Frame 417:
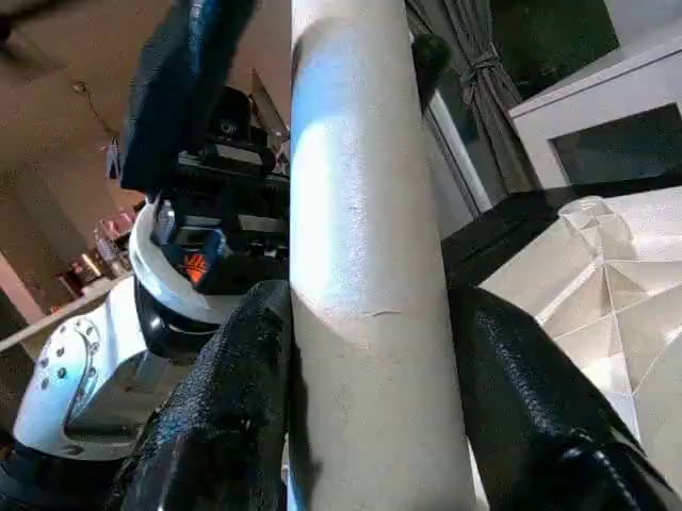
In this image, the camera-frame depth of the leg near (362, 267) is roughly ten centimetres.
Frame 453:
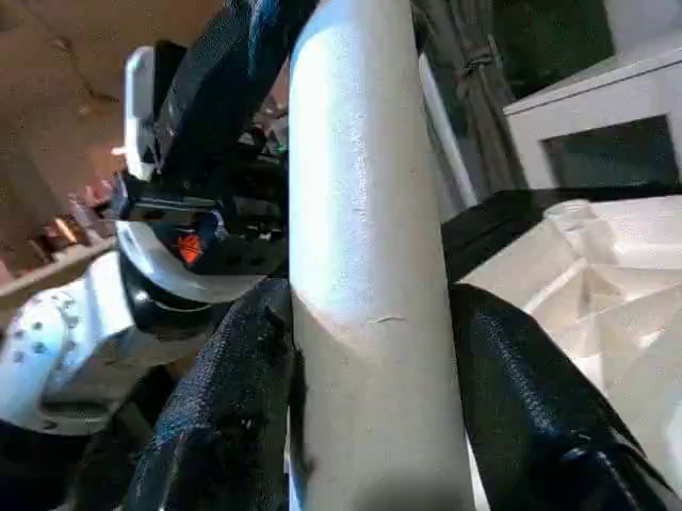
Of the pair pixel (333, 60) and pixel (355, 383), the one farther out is pixel (333, 60).
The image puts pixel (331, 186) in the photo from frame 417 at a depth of ten centimetres.
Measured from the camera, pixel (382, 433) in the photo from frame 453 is eight centimetres away.
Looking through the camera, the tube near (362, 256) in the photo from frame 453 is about nine centimetres away.
